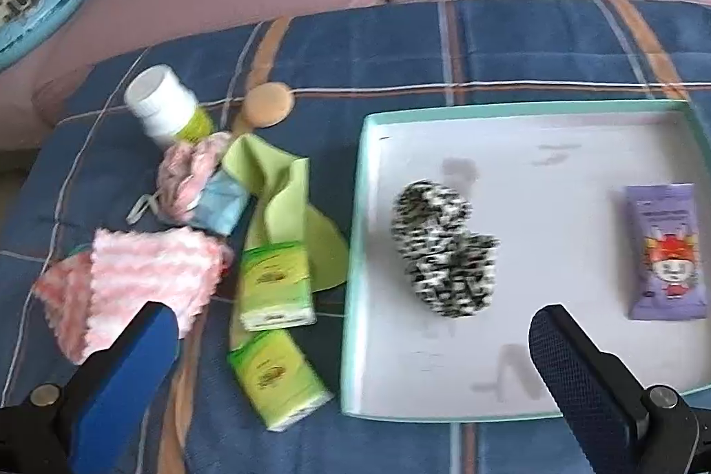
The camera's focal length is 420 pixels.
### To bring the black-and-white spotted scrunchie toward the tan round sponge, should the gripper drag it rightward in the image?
No

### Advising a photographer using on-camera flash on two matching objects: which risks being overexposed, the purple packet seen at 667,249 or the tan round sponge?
The purple packet

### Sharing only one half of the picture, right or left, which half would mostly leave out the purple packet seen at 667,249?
Left

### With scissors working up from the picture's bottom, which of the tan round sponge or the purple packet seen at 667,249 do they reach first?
The purple packet

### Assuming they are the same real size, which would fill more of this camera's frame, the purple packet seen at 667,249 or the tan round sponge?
The purple packet

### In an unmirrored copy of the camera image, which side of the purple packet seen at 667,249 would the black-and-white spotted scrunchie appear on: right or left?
Left

